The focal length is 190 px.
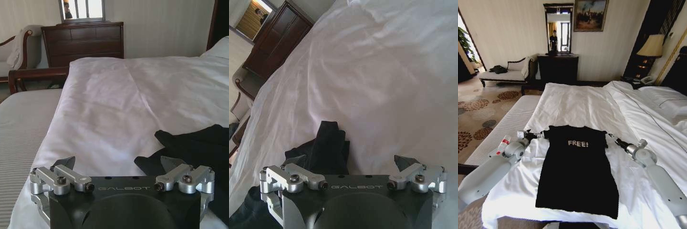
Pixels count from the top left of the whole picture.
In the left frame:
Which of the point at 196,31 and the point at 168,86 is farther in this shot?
the point at 196,31

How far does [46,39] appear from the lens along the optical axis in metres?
2.659

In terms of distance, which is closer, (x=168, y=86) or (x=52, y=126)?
(x=52, y=126)

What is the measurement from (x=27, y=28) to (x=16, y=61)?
1.544 ft

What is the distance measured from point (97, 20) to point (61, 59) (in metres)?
0.868

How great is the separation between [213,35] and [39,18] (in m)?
2.865

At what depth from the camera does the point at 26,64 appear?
253.2 centimetres

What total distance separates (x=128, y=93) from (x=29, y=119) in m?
0.545

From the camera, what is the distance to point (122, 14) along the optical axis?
10.023ft

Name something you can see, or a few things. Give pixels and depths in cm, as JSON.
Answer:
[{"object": "black shoulder fabric", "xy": [212, 153], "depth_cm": 38.5}]

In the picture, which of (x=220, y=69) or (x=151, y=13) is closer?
(x=220, y=69)

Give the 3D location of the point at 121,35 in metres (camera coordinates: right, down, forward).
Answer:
(0.099, -1.146, 2.751)

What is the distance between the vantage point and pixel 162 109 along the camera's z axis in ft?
1.906

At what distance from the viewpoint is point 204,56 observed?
1.529 metres

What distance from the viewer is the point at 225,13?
120.27 inches

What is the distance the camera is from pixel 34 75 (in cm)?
140.1

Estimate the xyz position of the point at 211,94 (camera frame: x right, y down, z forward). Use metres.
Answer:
(0.351, -0.074, 0.696)

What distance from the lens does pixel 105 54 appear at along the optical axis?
9.294ft
